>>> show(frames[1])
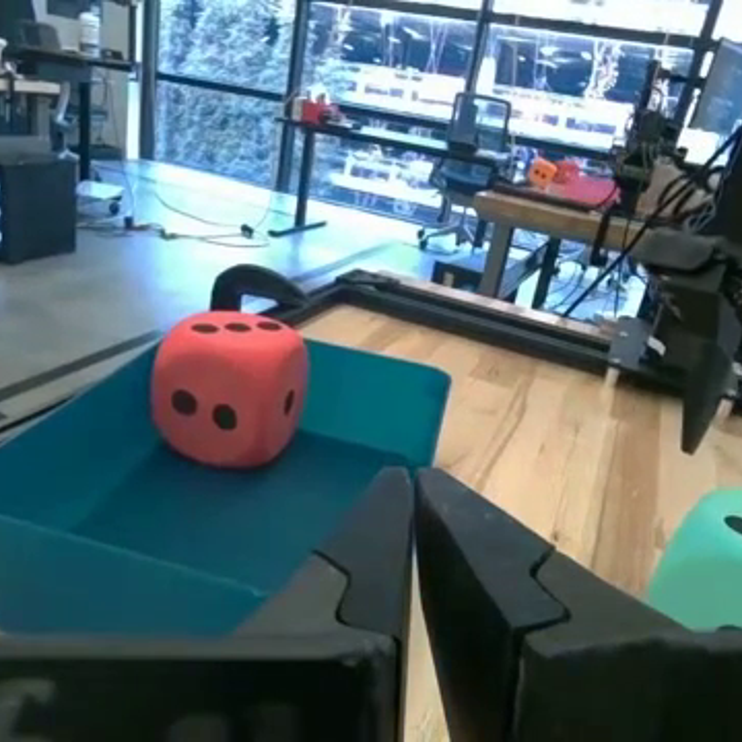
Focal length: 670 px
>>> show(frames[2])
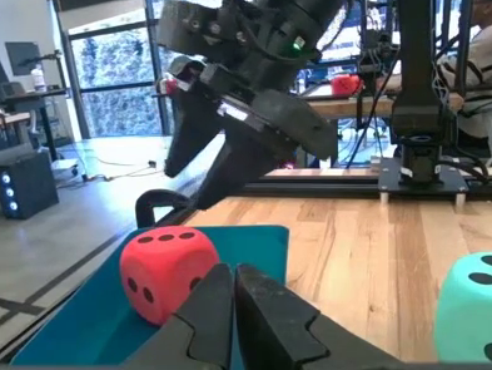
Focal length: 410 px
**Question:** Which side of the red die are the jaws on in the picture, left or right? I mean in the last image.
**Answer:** right

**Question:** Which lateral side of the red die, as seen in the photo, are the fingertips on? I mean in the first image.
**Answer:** right

